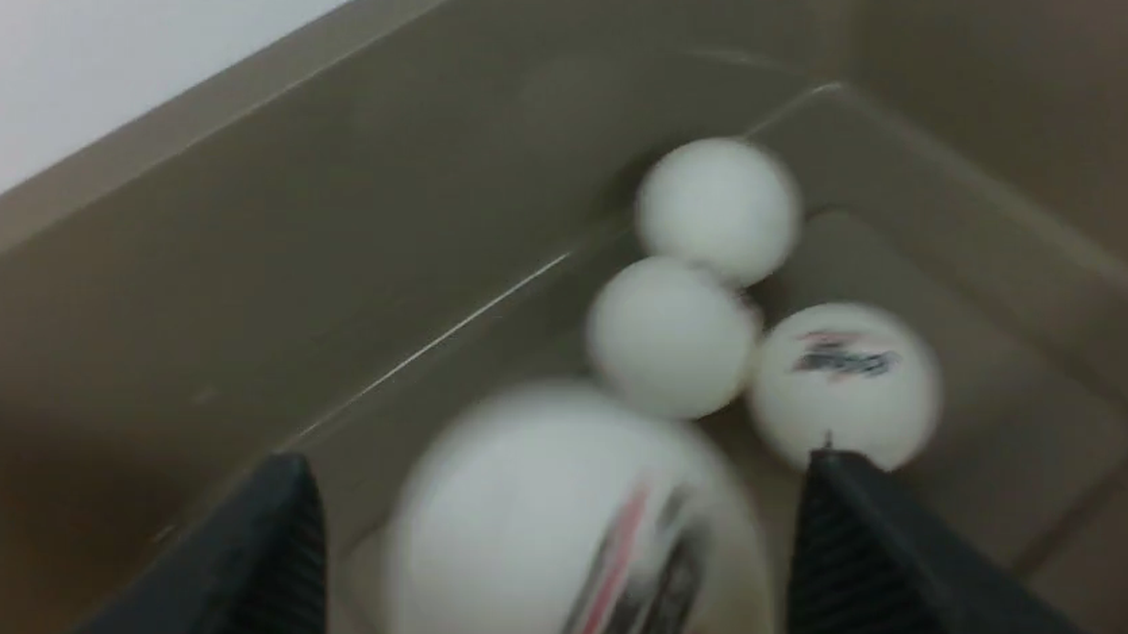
Check whether the ball located at (719, 195) measures more than 6 centimeters from side to side.
no
